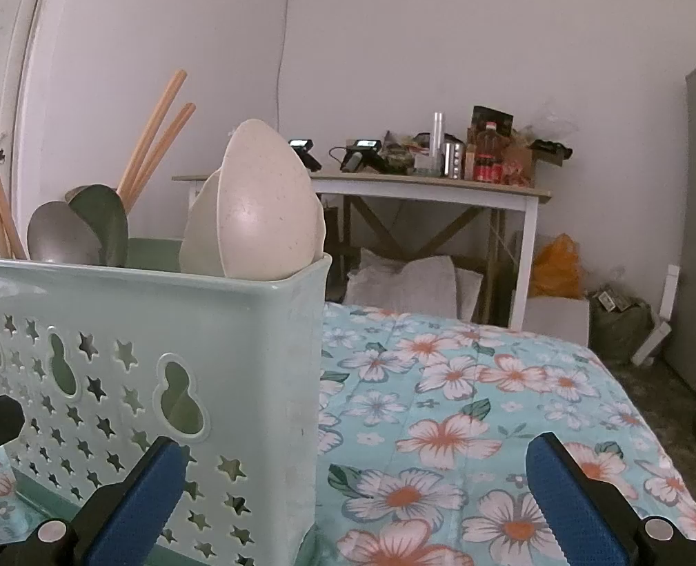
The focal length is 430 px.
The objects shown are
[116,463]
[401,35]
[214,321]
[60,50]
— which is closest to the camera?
[214,321]

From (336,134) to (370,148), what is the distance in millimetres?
1191

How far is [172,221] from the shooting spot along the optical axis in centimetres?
195.6

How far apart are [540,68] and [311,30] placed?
1.415 meters

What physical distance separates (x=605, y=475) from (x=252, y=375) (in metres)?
0.243

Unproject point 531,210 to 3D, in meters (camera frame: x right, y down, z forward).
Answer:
(0.448, -0.185, 0.971)

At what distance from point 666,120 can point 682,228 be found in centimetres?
58.0

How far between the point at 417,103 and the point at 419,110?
4.3 centimetres

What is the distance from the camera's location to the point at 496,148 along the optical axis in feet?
4.660

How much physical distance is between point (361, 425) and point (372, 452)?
35mm

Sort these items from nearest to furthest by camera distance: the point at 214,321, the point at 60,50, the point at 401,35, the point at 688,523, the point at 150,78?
the point at 214,321
the point at 688,523
the point at 60,50
the point at 150,78
the point at 401,35

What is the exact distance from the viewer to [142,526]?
0.073 meters

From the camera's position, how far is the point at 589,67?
178.6cm

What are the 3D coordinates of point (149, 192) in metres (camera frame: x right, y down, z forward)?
(-0.919, -0.437, 1.798)

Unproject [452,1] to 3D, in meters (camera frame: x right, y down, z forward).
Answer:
(0.579, -1.649, 2.018)

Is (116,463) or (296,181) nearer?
(296,181)

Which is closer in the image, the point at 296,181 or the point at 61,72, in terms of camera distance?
the point at 296,181

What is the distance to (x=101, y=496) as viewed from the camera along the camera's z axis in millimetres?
70

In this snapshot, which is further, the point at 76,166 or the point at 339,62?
the point at 339,62

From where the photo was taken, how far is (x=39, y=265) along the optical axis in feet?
0.408

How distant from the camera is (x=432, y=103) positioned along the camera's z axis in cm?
215.9

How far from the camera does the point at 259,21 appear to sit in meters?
2.242

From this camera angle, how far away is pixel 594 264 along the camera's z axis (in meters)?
1.912
